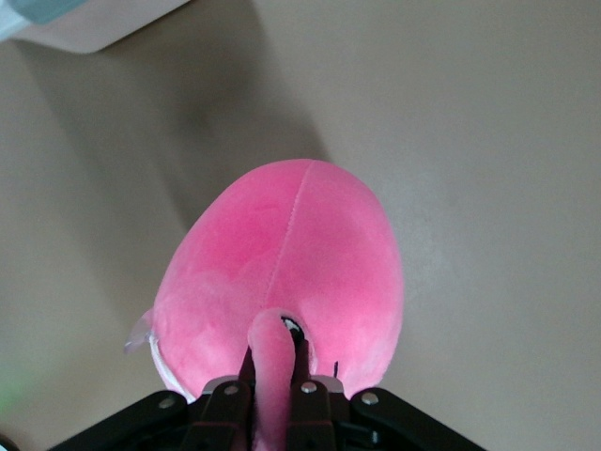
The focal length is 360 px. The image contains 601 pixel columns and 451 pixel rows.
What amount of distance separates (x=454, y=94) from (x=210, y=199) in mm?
286

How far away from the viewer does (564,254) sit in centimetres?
39.7

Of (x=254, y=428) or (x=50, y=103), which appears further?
(x=50, y=103)

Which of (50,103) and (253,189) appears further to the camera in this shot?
(50,103)

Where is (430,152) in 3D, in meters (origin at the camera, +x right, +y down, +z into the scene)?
(0.136, -0.079, 0.387)

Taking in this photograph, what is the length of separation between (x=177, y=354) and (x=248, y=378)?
0.208 ft

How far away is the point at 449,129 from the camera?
0.381 meters

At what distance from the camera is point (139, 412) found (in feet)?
0.343

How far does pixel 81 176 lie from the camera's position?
0.425 meters

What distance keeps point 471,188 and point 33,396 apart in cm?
62.6

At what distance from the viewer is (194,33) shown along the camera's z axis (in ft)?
1.253

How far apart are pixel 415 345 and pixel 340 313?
11.38 inches

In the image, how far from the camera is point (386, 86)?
1.239ft

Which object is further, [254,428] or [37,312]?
[37,312]

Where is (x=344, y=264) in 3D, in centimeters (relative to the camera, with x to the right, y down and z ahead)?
(2.2, 2.0, 19.4)

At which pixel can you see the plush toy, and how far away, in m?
(291,254), 0.188 m

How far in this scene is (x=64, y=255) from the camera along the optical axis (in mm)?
447

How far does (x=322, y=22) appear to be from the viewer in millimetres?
370
